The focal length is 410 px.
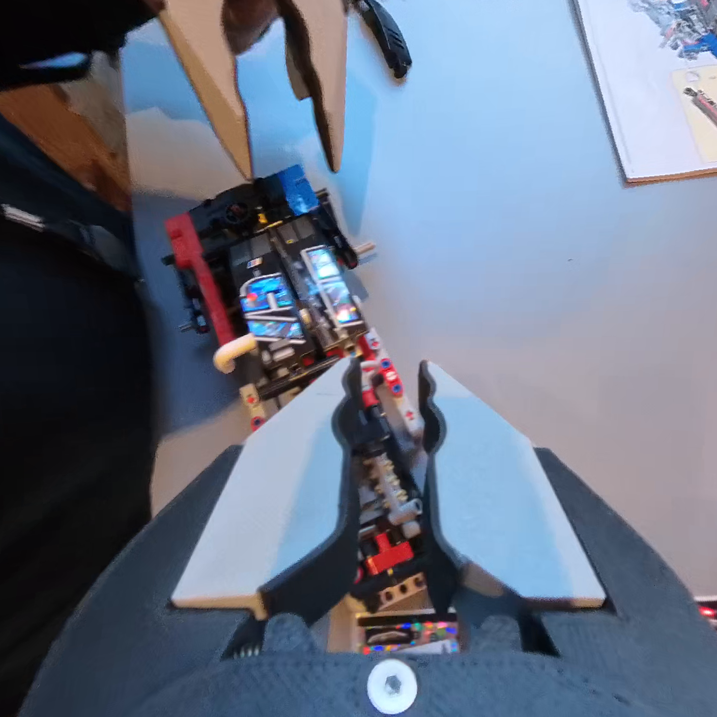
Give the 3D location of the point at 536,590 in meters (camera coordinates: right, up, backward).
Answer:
(0.028, -0.037, -0.058)

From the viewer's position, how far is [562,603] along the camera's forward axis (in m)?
0.06

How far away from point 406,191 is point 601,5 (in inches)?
8.57

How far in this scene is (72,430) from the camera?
213mm

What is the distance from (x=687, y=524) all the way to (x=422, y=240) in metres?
0.23

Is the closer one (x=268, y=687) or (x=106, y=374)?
(x=268, y=687)

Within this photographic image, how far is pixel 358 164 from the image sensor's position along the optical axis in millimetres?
324

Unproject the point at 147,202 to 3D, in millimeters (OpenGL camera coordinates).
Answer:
(-156, 113, -343)

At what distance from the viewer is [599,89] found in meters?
0.31

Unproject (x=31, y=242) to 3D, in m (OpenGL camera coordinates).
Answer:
(-0.159, 0.054, -0.226)

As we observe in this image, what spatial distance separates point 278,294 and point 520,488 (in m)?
0.16

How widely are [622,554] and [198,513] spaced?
77 millimetres

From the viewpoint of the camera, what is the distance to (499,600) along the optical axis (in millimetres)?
59

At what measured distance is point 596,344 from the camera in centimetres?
24.0

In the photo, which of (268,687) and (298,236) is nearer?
(268,687)

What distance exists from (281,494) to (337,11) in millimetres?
227

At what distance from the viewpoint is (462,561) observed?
64 mm

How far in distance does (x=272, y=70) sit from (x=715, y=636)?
440 millimetres

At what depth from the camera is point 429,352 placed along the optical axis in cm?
25.7

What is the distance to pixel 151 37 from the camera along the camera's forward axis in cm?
41.4
